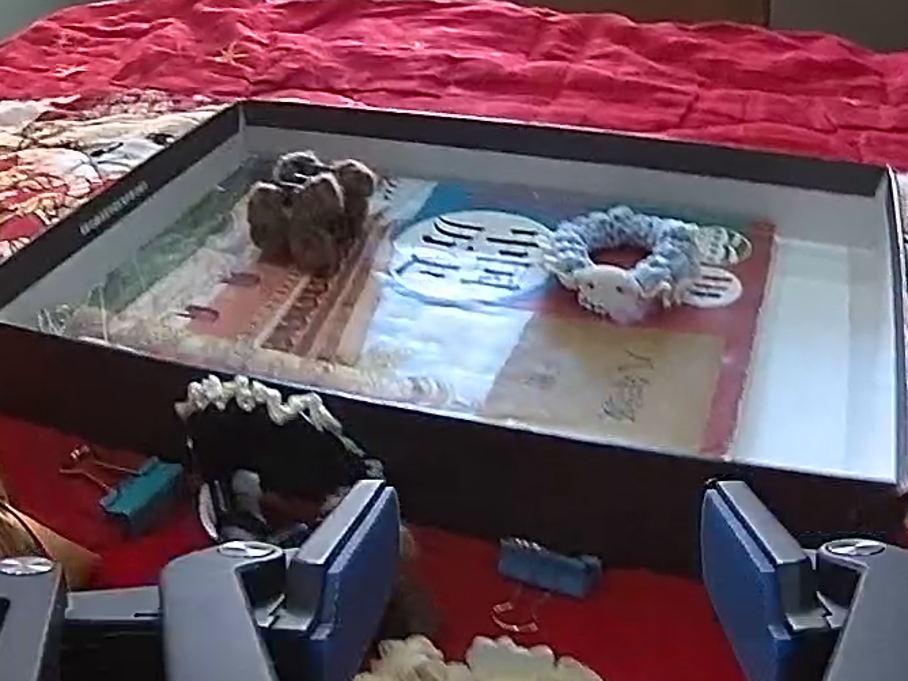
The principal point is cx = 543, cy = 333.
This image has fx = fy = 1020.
> Determine the 3D coordinates of the blue-white knitted scrunchie in the camera frame, defined as x right, y down, z forward, and express them in centimeters.
(2.6, 1.3, 36.9)
